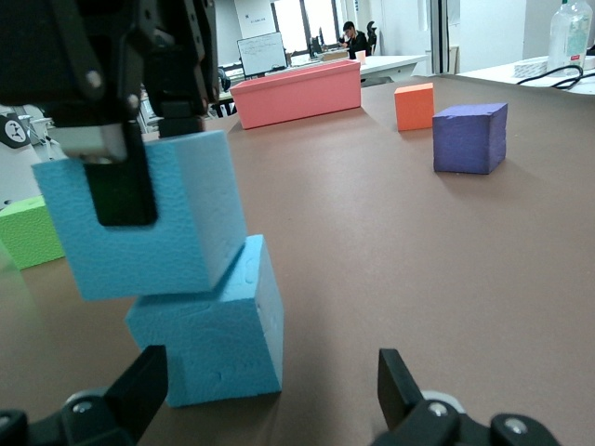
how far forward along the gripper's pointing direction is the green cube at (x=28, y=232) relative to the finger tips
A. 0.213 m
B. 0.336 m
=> A.
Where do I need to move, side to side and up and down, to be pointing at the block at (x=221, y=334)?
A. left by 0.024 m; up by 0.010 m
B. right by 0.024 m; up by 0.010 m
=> A.
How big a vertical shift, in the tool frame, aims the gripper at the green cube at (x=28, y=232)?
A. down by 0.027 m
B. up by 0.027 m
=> B.
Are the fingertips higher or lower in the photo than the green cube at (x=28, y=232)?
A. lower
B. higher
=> A.
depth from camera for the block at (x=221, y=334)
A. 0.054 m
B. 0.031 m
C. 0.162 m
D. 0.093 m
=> C.
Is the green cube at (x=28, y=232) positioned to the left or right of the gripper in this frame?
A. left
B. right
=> A.
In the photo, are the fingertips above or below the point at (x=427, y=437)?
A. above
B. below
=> A.
